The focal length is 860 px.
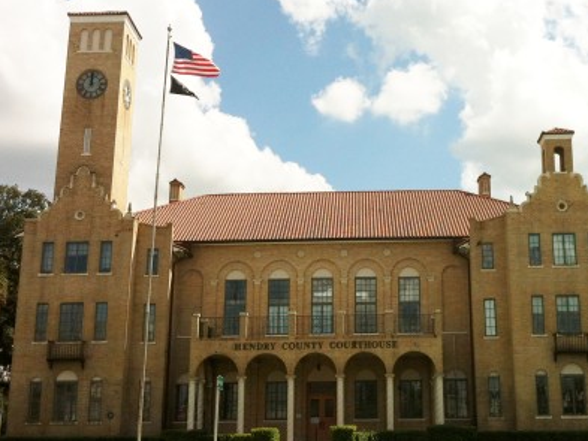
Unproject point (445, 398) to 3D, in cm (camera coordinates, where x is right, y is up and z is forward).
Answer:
(701, -825, 3975)

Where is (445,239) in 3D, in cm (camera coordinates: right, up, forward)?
(725, -94, 4083)

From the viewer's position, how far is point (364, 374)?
4088 cm

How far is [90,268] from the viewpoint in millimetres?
41340

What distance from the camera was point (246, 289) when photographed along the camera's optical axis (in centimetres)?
4216

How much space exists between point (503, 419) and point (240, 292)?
1373 cm

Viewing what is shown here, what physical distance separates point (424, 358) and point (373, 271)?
188 inches

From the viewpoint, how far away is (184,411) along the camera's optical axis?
134 feet

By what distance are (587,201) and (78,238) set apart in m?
24.1

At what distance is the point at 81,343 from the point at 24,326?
3.18m

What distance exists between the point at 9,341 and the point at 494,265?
27.7 meters

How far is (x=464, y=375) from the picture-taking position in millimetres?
39898

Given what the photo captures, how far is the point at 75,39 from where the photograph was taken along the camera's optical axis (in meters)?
45.5

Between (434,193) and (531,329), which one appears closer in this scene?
(531,329)

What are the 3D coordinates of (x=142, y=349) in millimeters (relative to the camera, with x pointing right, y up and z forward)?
(-7004, -5973, 40712)

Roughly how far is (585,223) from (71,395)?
81.9 feet

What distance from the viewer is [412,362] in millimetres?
40399

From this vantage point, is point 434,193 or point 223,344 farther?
point 434,193

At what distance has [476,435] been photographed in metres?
35.2

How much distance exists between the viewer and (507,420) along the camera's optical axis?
38117 mm
